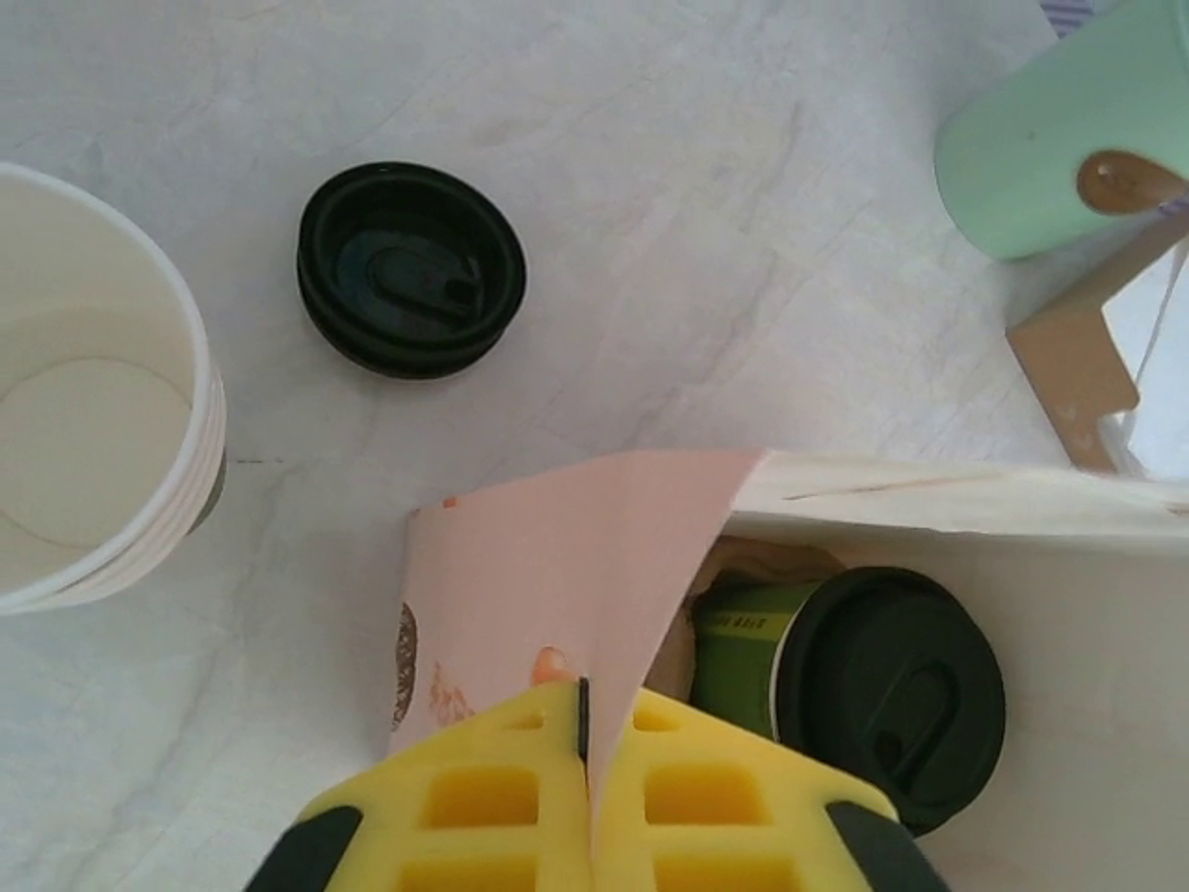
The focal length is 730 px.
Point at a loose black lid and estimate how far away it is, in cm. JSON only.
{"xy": [411, 270], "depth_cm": 30.4}
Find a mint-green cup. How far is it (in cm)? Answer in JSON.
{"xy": [1069, 121], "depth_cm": 36.9}
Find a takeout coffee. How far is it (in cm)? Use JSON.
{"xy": [846, 684], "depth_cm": 22.7}
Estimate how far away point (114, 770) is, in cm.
26.2
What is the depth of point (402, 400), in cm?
31.5
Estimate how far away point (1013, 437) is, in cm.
43.7
